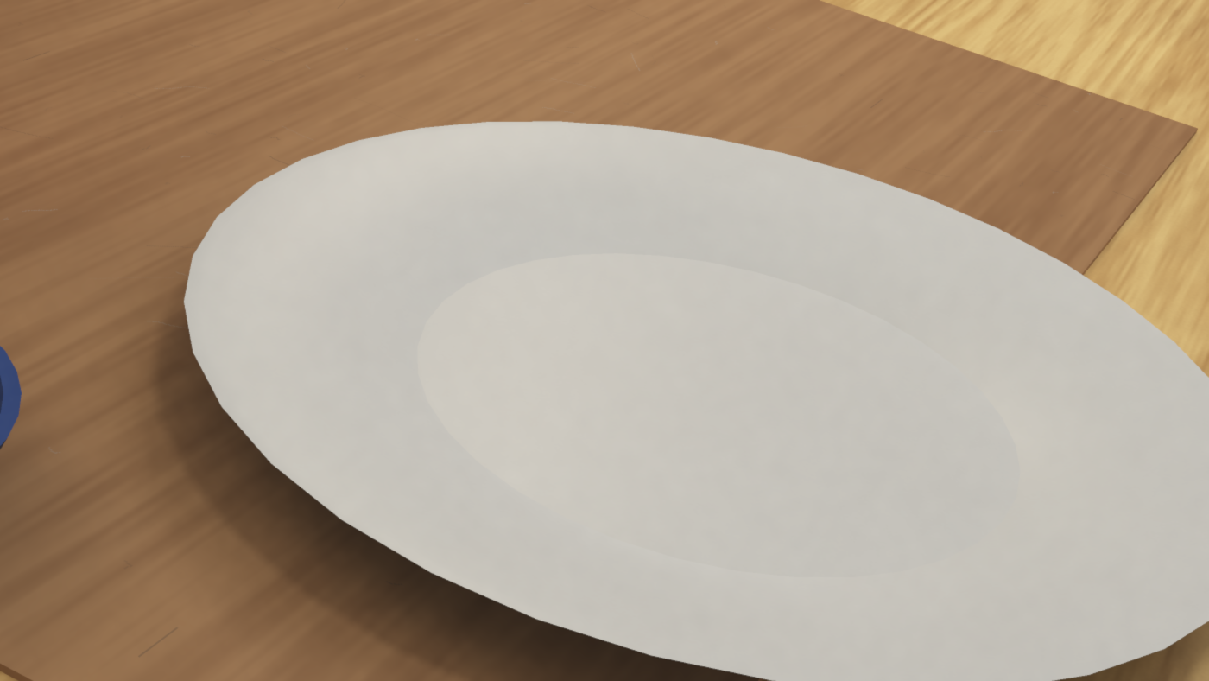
How far do you reckon point (521,398) is from the plate seen at (715,403)?
[A] 3.1 cm [B] 4.3 cm [C] 2.2 cm [D] 1.6 cm
B
How much farther from the viewer is point (1126,160) than the plate seen at (715,403)?
[A] 5.5 cm [B] 19.0 cm [C] 12.6 cm [D] 8.3 cm
B
Camera distance of point (521,398)?
[A] 20.7 cm [B] 42.6 cm
B
